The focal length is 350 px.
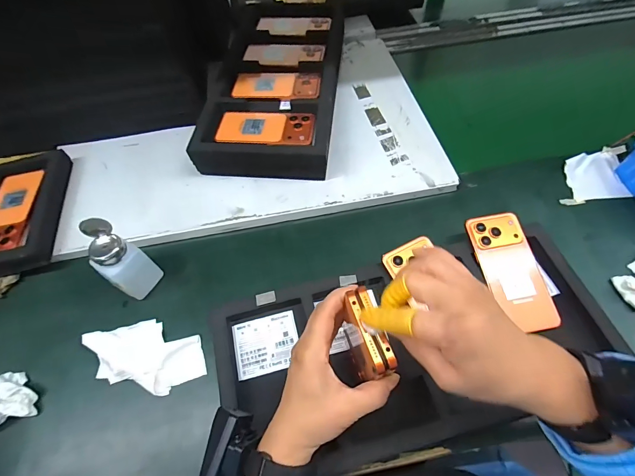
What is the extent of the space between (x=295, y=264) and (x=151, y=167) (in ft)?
1.08

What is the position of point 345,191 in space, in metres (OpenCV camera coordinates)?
(0.046, -0.075, 0.567)

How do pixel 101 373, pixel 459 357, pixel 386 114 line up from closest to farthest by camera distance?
1. pixel 459 357
2. pixel 101 373
3. pixel 386 114

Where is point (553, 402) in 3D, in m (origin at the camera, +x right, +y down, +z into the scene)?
(0.165, 0.115, 0.244)

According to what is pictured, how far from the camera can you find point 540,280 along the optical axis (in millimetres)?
465

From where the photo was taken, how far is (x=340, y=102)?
699mm

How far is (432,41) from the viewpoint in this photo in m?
0.84

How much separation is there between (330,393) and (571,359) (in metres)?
0.19

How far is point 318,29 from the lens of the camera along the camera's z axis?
747mm

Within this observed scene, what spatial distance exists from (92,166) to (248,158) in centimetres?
30.3

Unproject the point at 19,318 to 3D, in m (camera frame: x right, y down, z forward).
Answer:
(-0.419, 0.113, 0.489)

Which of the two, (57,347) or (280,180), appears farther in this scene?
(280,180)

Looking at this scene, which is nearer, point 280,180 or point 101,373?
point 101,373

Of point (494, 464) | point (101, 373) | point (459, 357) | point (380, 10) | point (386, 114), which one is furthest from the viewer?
point (380, 10)

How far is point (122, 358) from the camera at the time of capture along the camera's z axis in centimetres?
45.3

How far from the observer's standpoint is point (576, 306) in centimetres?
45.4

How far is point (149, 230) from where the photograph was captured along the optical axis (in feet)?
1.75

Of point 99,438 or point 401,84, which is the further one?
point 401,84

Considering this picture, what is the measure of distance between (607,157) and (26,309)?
0.95 m

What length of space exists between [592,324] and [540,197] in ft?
0.69

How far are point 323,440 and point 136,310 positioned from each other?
0.34m

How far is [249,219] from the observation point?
544 millimetres

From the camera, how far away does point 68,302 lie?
504 millimetres
